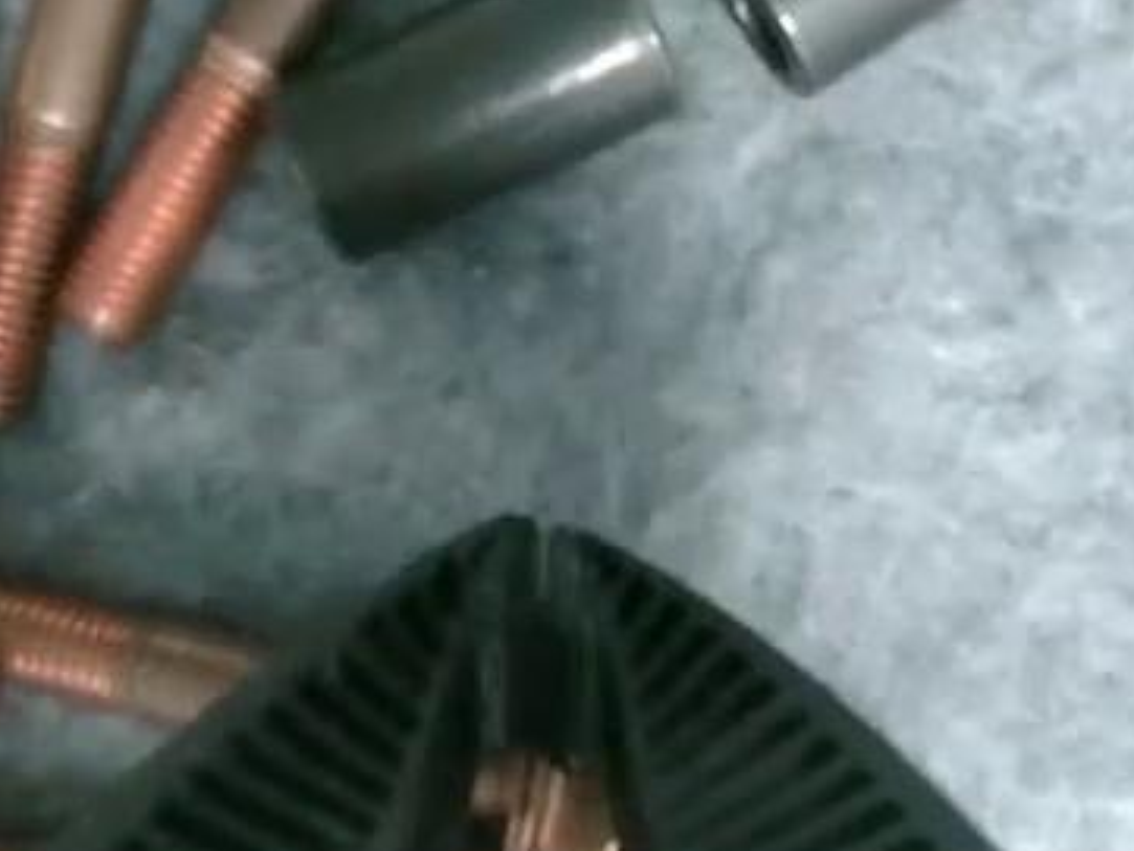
the sleeve measured width (inches): 0.7
lens-to-sleeve distance (inches): 4.7
the sleeve size along longest axis (inches): 1.3
